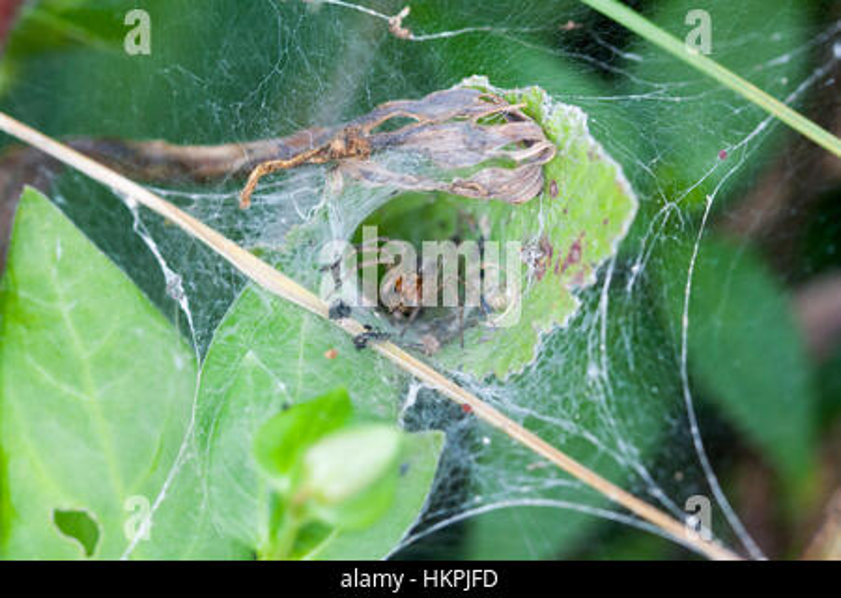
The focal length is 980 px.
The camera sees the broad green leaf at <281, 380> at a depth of 9.7 centimetres.
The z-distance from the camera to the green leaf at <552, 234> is 10.1 centimetres.
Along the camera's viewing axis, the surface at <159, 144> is 11.5 centimetres out.
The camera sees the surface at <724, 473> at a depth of 12.2 centimetres.
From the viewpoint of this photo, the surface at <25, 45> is 11.8 centimetres away.
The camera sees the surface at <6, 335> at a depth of 10.6 centimetres.
